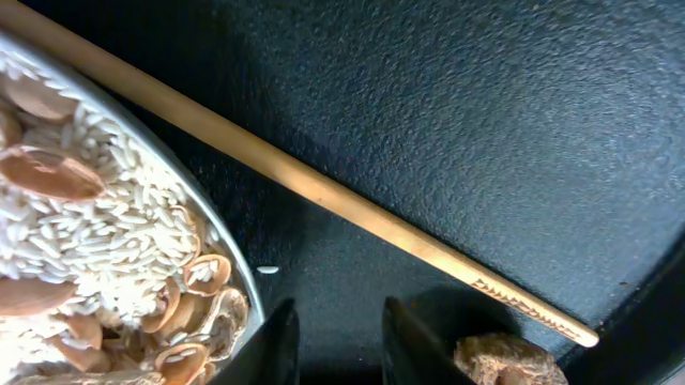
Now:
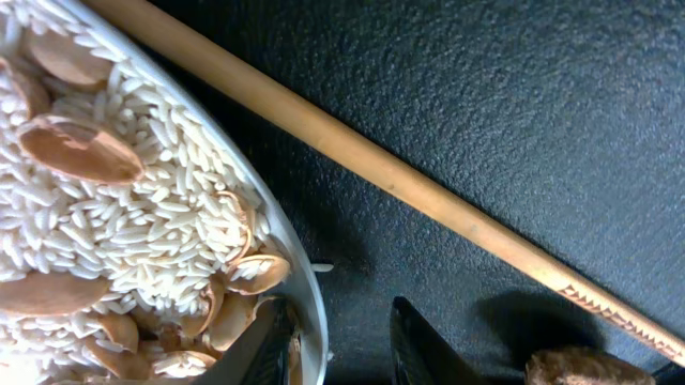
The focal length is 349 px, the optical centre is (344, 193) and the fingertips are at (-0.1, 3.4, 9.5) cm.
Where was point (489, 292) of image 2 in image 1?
[418, 288]
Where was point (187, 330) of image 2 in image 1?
[146, 328]
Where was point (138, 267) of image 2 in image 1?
[101, 272]
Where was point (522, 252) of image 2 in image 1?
[435, 252]
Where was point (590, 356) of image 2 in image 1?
[502, 340]
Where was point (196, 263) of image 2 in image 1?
[154, 268]
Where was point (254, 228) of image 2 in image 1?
[204, 236]
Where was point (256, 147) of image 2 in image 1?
[205, 167]
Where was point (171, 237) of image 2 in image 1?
[131, 246]
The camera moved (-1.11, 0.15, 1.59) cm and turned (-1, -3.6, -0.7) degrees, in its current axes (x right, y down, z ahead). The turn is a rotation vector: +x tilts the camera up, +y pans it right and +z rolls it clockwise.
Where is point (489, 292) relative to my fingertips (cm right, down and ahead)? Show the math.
Same point in image 1: (418, 288)
Lens distortion: small
Without the rotation = (418, 288) rotated by (1, 3.6, 0.7) degrees = (440, 284)
Disparity in x = 440 - 489 = -49 px
Pixels from centre = 440 - 344 = 96 px
Depth = (focal length · move right - pixels from centre · move ahead) / disparity = (349 · (-1.11) - 96 · 1.59) / (-49) = (-387.39 - 152.64) / (-49) = -540.03 / (-49) = 11.0 cm
Right of the camera = (x - centre x) · depth / focal length = (489 - 344) · 11.0 / 349 = 4.6 cm
Down from the camera = (y - centre y) · depth / focal length = (292 - 193) · 11.0 / 349 = 3.1 cm
Offset = (right, down, depth) - fingertips = (4.6, 3.1, 11.0) - (-0.1, 3.4, 9.5) = (4.7, -0.3, 1.5) cm
Is that point where the fingertips would close? maybe
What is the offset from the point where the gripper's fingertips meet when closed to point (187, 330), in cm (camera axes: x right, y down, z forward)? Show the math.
Same point in image 1: (146, 328)
Lens distortion: small
Without the rotation = (146, 328) rotated by (1, 3.6, 0.7) degrees = (174, 315)
Disparity in y = 315 - 330 = -15 px
Pixels from centre = 315 - 193 = 122 px
Depth = (focal length · move down - pixels from centre · move ahead) / disparity = (349 · 0.15 - 122 · 1.59) / (-15) = (52.35 - 193.98) / (-15) = -141.63 / (-15) = 9.4 cm
Right of the camera = (x - centre x) · depth / focal length = (187 - 344) · 9.4 / 349 = -4.2 cm
Down from the camera = (y - centre y) · depth / focal length = (330 - 193) · 9.4 / 349 = 3.7 cm
Offset = (right, down, depth) - fingertips = (-4.2, 3.7, 9.4) - (-0.1, 3.4, 9.5) = (-4.1, 0.3, -0.1) cm
Is that point where the fingertips would close? maybe
